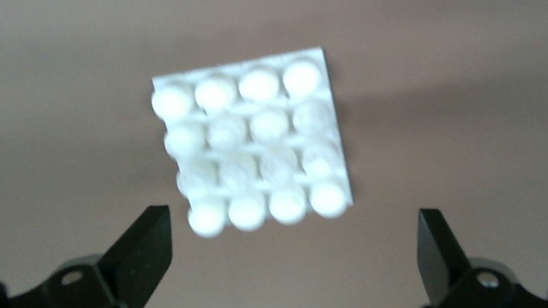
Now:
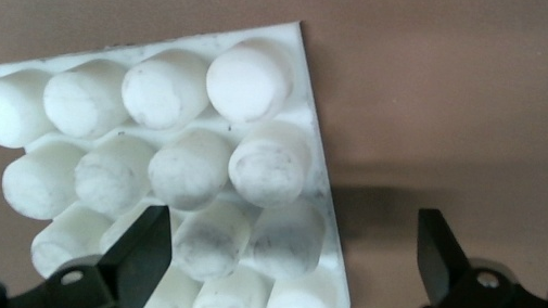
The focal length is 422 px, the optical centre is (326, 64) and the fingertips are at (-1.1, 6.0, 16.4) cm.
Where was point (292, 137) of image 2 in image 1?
[322, 104]
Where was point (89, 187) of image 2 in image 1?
[220, 137]
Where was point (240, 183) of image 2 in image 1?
[300, 127]
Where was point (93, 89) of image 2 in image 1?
[224, 86]
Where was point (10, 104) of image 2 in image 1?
[178, 97]
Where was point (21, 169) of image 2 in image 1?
[178, 132]
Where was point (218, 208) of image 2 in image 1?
[286, 144]
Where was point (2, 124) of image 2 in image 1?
[174, 107]
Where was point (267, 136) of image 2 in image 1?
[312, 103]
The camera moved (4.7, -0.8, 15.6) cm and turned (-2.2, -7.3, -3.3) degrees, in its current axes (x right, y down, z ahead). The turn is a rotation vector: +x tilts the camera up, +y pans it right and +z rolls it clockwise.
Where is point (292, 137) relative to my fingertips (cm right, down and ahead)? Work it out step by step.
Same point in image 1: (322, 104)
Lens distortion: small
Without the rotation = (322, 104) rotated by (2.2, 7.3, 3.3) degrees = (374, 89)
Disparity in x = 374 - 292 = 82 px
Pixels from centre = 374 - 326 = 48 px
Depth = (focal length * move right - pixels from centre * move ahead) / disparity = (422 * 4.7 - 48 * 15.6) / 82 = (1983.4 - 748.8) / 82 = 1234.6 / 82 = 15.1 cm
Right of the camera = (x - centre x) * depth / focal length = (292 - 326) * 15.1 / 422 = -1.2 cm
Down from the camera = (y - centre y) * depth / focal length = (137 - 64) * 15.1 / 422 = 2.6 cm
Offset = (right, down, depth) - fingertips = (-1.2, 2.6, 15.1) - (-1.1, 6.0, 16.4) = (-0.1, -3.4, -1.3) cm
Between the fingers? no
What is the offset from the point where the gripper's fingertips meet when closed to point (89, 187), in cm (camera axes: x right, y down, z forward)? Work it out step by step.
Same point in image 1: (220, 137)
Lens distortion: small
Without the rotation = (220, 137) rotated by (2.2, 7.3, 3.3) degrees = (273, 114)
Disparity in x = 273 - 89 = 184 px
Pixels from centre = 273 - 326 = -53 px
Depth = (focal length * move right - pixels from centre * move ahead) / disparity = (422 * 4.7 - (-53) * 15.6) / 184 = (1983.4 - (-826.8)) / 184 = 2810.2 / 184 = 15.3 cm
Right of the camera = (x - centre x) * depth / focal length = (89 - 326) * 15.3 / 422 = -8.6 cm
Down from the camera = (y - centre y) * depth / focal length = (187 - 64) * 15.3 / 422 = 4.5 cm
Offset = (right, down, depth) - fingertips = (-8.6, 4.5, 15.3) - (-1.1, 6.0, 16.4) = (-7.5, -1.5, -1.1) cm
Between the fingers? no
